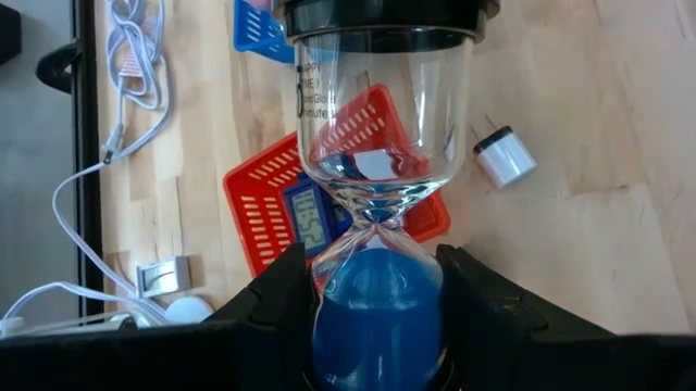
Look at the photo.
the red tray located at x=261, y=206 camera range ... 0.301 m
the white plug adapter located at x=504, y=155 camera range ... 0.233 m
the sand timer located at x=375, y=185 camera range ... 0.083 m
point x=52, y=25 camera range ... 1.976 m
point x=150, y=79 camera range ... 0.401 m
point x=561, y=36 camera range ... 0.253 m
